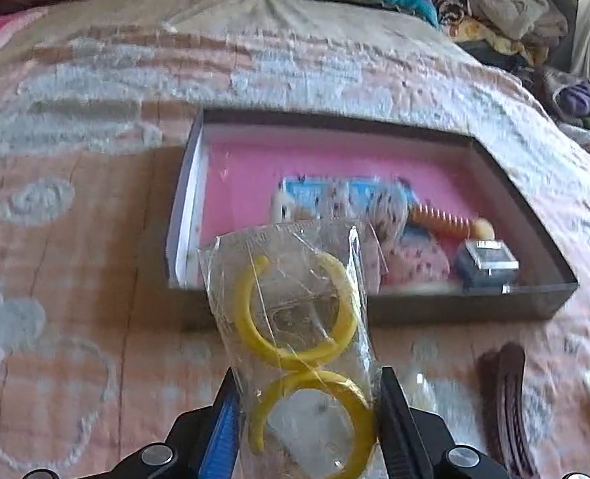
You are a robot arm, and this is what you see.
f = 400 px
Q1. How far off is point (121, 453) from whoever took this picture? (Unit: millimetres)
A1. I'd estimate 177 millimetres.

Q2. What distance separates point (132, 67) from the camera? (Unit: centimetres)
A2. Maybe 50.9 centimetres.

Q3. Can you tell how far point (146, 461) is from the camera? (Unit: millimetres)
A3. I'd estimate 70 millimetres.

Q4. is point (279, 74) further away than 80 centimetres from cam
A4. no

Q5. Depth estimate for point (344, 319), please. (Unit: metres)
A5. Estimated at 0.111 metres.

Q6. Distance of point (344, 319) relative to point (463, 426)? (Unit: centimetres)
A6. Close to 17.1 centimetres.

